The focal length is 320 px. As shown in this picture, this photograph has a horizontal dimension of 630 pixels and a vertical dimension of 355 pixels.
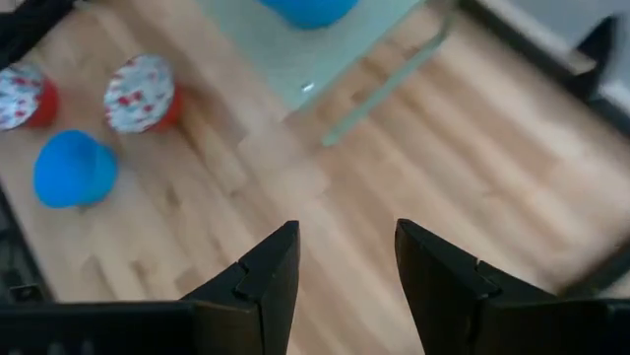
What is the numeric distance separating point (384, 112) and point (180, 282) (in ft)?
1.207

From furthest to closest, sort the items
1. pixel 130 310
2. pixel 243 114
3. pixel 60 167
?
pixel 60 167
pixel 243 114
pixel 130 310

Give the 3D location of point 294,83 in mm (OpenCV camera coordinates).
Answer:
(-24, -91, 308)

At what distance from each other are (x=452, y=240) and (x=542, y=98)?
203 millimetres

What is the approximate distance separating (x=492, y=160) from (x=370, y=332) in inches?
9.97

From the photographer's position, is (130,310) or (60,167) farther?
(60,167)

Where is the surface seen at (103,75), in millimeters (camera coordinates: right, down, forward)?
(-379, -179, 552)

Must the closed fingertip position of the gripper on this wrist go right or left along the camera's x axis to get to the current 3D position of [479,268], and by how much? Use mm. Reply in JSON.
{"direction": "right", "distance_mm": 24}

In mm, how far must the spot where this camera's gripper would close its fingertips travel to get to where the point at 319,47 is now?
246

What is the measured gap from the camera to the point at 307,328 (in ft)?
1.301

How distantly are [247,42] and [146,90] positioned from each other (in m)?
0.264

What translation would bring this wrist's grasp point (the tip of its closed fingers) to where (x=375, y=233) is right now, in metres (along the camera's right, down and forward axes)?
(0.059, 0.051, 0.289)

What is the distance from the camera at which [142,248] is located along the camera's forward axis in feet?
1.549

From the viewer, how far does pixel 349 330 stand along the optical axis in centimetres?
38.5

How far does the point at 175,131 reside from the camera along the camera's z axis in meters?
0.495

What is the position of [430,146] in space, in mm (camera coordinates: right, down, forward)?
(140, -39, 401)

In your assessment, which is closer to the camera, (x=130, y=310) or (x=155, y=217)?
(x=130, y=310)

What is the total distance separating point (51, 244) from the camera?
0.513 meters

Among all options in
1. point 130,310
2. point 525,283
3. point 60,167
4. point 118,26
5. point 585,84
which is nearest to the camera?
point 130,310

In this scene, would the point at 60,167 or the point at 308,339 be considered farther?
the point at 60,167

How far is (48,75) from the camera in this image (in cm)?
58.6

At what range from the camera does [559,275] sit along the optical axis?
0.343 m

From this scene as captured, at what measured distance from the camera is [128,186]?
498 mm

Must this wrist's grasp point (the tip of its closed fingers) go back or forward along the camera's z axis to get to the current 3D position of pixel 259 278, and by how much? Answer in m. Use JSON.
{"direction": "back", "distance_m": 0.043}

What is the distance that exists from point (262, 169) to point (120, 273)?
26.9 cm

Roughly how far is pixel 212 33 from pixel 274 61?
26.2cm

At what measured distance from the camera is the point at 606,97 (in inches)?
13.66
